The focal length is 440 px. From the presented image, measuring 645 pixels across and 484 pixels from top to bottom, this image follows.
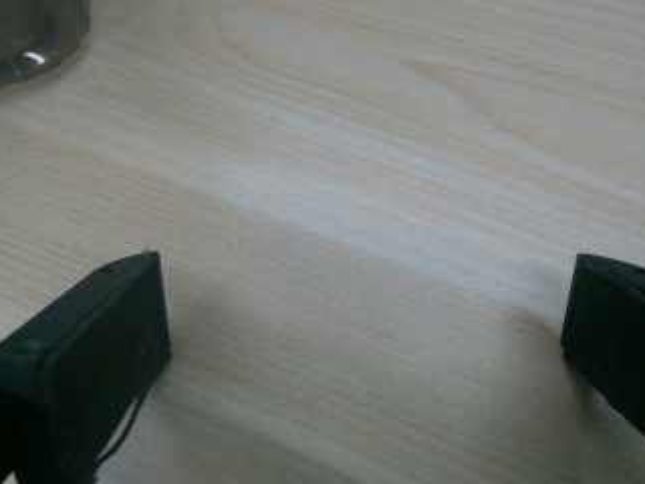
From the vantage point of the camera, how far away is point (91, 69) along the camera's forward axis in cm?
14.2

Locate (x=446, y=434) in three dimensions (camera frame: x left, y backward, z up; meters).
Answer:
(-0.026, -0.091, -0.040)

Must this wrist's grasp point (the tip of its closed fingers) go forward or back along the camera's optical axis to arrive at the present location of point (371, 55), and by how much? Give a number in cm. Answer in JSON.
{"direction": "forward", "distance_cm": 3.2}

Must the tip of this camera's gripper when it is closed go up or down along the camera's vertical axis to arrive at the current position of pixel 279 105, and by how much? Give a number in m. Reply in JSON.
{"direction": "up", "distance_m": 0.048}

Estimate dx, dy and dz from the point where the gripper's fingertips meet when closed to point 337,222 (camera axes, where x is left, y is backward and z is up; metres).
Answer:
(0.006, -0.002, 0.011)

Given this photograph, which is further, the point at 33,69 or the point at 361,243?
the point at 33,69

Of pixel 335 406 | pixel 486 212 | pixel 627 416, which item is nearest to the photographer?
pixel 627 416

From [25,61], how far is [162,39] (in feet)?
0.142

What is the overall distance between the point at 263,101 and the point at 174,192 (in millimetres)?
40

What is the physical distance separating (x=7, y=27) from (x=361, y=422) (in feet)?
0.528

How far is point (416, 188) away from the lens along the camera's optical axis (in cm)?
11.9

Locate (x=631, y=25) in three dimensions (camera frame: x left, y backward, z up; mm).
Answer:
(-108, -150, 75)

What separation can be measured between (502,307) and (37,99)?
0.487ft

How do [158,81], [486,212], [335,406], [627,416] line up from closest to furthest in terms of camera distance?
[627,416] < [335,406] < [486,212] < [158,81]

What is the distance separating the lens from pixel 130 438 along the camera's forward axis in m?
0.091

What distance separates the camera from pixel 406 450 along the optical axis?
8.9cm

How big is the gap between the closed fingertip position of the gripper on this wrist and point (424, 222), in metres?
0.020

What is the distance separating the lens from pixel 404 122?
5.13 inches

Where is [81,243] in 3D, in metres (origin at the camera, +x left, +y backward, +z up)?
(0.062, -0.113, 0.000)

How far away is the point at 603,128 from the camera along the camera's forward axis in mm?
129

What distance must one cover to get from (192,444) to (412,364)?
50 millimetres

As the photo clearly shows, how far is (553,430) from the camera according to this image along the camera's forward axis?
9.1 cm

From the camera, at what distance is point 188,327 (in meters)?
0.102

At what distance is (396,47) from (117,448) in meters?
0.138

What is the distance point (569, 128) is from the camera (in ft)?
0.423

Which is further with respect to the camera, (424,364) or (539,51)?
(539,51)

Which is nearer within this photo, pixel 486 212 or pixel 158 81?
pixel 486 212
